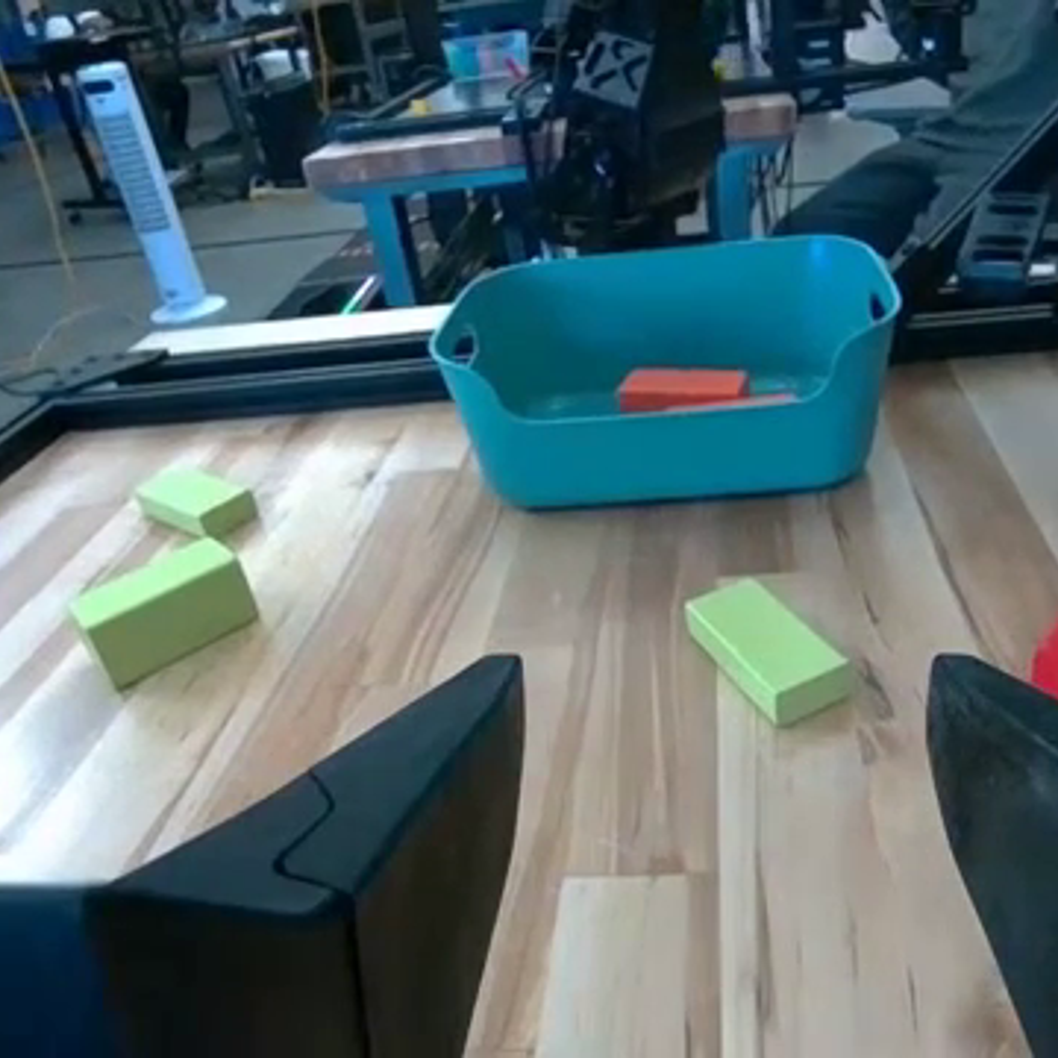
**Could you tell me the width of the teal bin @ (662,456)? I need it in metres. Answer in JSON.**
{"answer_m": 0.182}

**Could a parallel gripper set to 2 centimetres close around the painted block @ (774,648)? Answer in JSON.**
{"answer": false}

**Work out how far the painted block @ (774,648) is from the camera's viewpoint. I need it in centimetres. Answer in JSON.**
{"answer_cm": 31.9}

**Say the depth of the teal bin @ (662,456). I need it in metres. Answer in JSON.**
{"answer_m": 0.413}

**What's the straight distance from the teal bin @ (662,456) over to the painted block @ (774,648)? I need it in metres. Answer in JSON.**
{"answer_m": 0.123}

